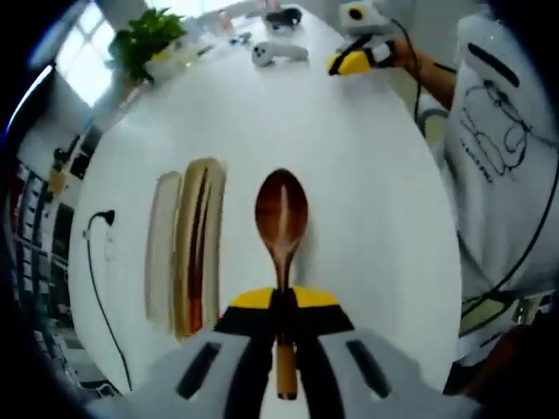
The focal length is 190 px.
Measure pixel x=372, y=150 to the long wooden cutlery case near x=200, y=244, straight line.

Approximately 9.2 in

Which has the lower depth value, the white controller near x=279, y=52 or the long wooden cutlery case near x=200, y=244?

The long wooden cutlery case

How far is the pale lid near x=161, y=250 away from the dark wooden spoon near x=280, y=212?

Approximately 8.0 in

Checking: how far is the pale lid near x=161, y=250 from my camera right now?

Approximately 8.5 in

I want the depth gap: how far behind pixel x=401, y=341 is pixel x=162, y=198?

Approximately 4.8 in

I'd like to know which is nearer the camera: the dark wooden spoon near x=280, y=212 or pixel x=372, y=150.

The dark wooden spoon near x=280, y=212

